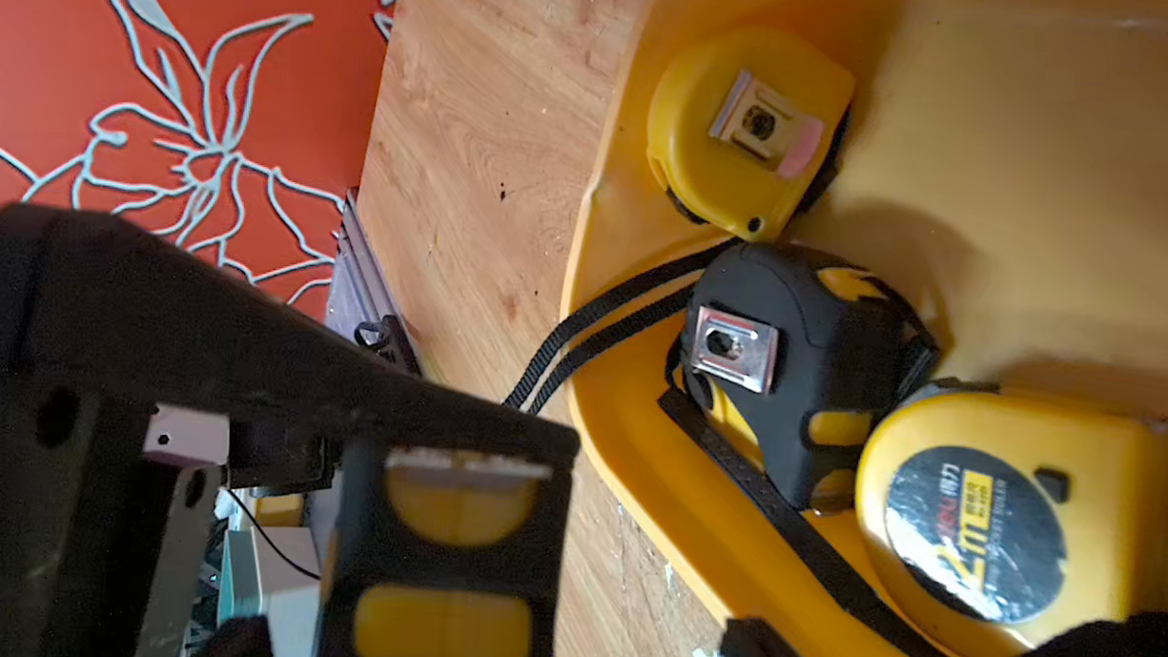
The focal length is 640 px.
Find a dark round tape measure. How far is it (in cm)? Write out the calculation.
Pixel: (974, 527)
Edges: (932, 593), (1021, 474)
Size in the image = √((1021 − 932)² + (593 − 474)²) = 149 px
Actual size ≈ 3.4 cm
Distance = focal length × actual size ÷ size in the image = 640 × 3.4 ÷ 149 = 14.6 cm
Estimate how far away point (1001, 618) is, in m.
0.14
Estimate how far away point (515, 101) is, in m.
0.40
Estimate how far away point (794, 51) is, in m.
0.19
